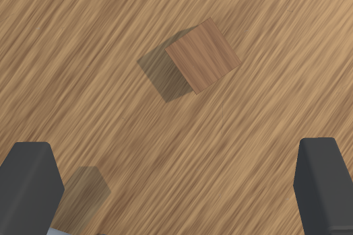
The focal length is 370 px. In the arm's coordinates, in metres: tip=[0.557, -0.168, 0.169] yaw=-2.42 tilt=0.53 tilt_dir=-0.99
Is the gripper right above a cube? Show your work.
Cube: pixel (203, 56)
Going straight down, the gripper lands at: (178, 104)
Error right in the image ≈ 0.014 m
Error up in the image ≈ 0.031 m
Image right, in the arm's axes = (cos(yaw), sin(yaw)) = (cos(-2.42), sin(-2.42)) = (-0.751, -0.661)
Image up, in the arm's axes = (-sin(yaw), cos(yaw)) = (0.661, -0.751)
Move = error right · image right + error up · image up = 0.014 · (-0.751, -0.661) + 0.031 · (0.661, -0.751) = (0.010, -0.033) m
Goal = tip + move = (0.557, -0.168) + (0.010, -0.033) = (0.567, -0.201) m
Distance to move = √(0.010² + (-0.033)²) = 0.034 m
Lined up (within 0.02 m)? 0.034 ≥ 0.02, so no
